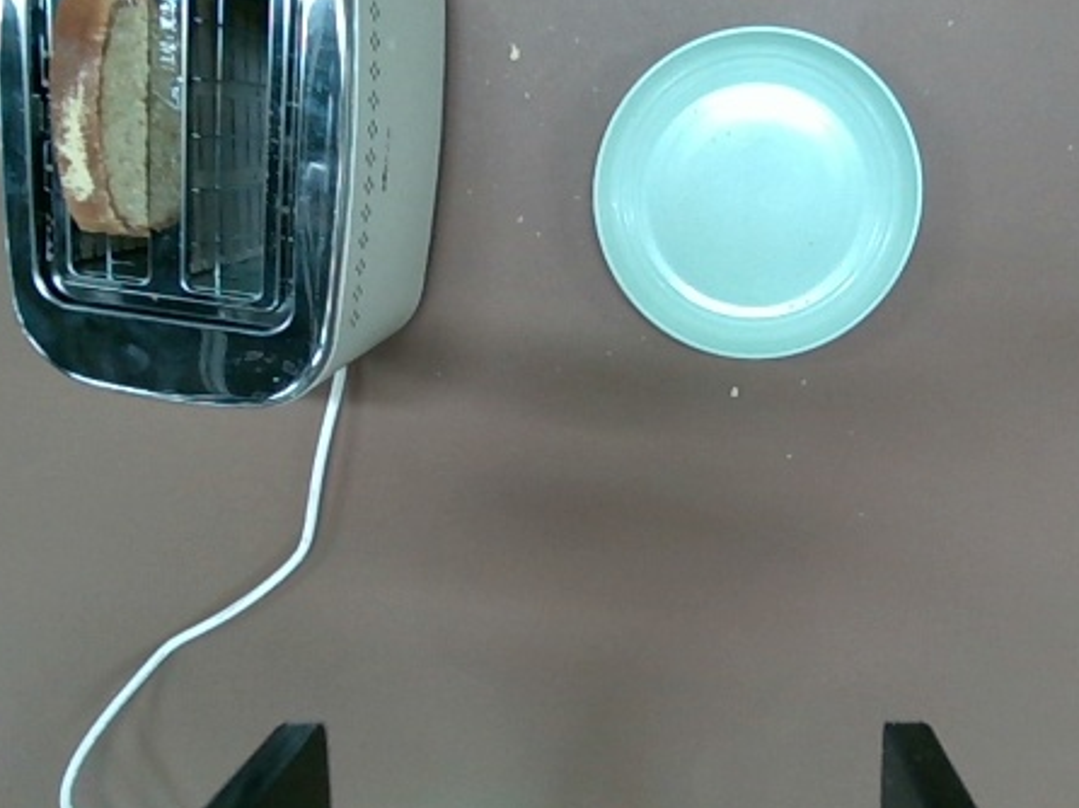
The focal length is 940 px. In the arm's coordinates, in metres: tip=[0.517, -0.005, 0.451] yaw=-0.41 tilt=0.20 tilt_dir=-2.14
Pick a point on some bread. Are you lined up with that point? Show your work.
Bread: at (114, 148)
Going straight down, the gripper lands at: (673, 287)
Error right in the image ≈ -0.222 m
Error up in the image ≈ 0.097 m
Image right, in the arm's axes = (cos(yaw), sin(yaw)) = (cos(-0.41), sin(-0.41)) = (0.917, -0.399)
Image up, in the arm's axes = (-sin(yaw), cos(yaw)) = (0.399, 0.917)
Move = error right · image right + error up · image up = -0.222 · (0.917, -0.399) + 0.097 · (0.399, 0.917) = (-0.165, 0.178) m
Target = tip + move = (0.517, -0.005) + (-0.165, 0.178) = (0.352, 0.173) m
Length of the move = √((-0.165)² + 0.178²) = 0.243 m
Lined up (within 0.02 m)? 0.243 ≥ 0.02, so no
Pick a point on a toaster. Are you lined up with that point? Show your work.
Toaster: at (298, 44)
Going straight down, the gripper lands at: (673, 287)
Error right in the image ≈ -0.155 m
Error up in the image ≈ 0.138 m
Image right, in the arm's axes = (cos(yaw), sin(yaw)) = (cos(-0.41), sin(-0.41)) = (0.917, -0.399)
Image up, in the arm's axes = (-sin(yaw), cos(yaw)) = (0.399, 0.917)
Move = error right · image right + error up · image up = -0.155 · (0.917, -0.399) + 0.138 · (0.399, 0.917) = (-0.087, 0.188) m
Target = tip + move = (0.517, -0.005) + (-0.087, 0.188) = (0.430, 0.183) m
Length of the move = √((-0.087)² + 0.188²) = 0.207 m
Lined up (within 0.02 m)? 0.207 ≥ 0.02, so no
